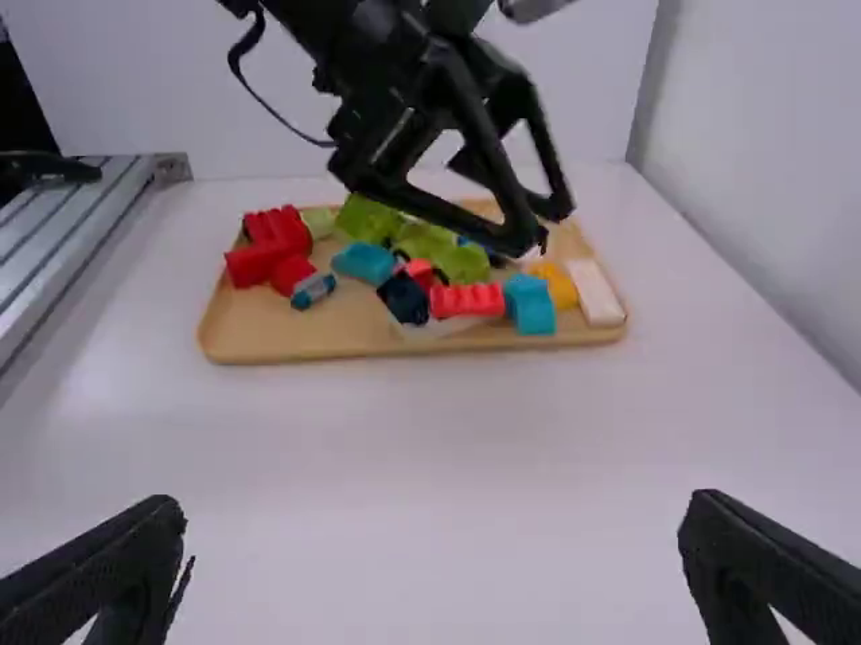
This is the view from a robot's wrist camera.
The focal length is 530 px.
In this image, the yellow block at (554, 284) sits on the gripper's right.
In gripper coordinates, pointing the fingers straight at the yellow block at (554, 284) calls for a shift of 0.11 m to the right and 0.10 m down.
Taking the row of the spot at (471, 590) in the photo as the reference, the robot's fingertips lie above it.
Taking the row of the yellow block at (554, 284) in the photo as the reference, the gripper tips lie below it.
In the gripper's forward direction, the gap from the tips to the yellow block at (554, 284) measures 0.39 m.
